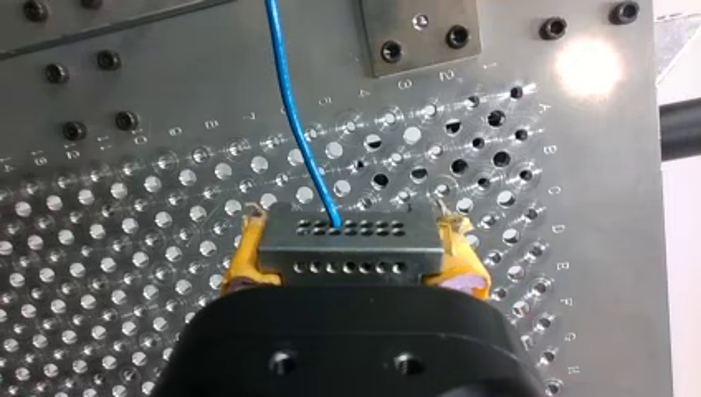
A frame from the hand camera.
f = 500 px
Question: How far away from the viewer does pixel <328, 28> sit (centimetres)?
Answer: 24.6 centimetres

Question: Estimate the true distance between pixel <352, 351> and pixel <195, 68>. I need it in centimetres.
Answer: 21.7 centimetres

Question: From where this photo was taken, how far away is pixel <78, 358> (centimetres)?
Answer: 30.6 centimetres

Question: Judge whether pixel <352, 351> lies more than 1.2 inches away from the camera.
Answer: yes

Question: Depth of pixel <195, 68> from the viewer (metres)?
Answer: 0.253 metres

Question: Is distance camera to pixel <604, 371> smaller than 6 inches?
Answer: no

